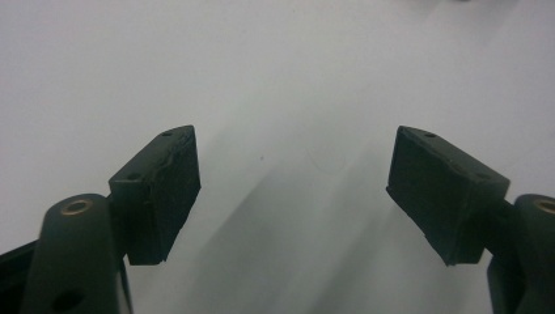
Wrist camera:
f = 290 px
Which one's further back, the point at (135,217) or the point at (428,115)?
point at (428,115)

how far apart the point at (428,115) and the point at (217,298)
(in metres)
0.118

What's the length of the vector from the point at (176,30) to the point at (388,115) (metres)?
0.135

Is the point at (382,202) at a shallower depth than the point at (176,30)?
yes

I'm trying to tell which is farther from the camera, the point at (181,136) or the point at (388,115).
point at (388,115)

Camera-to-point at (217,298) range (metres)?
0.103

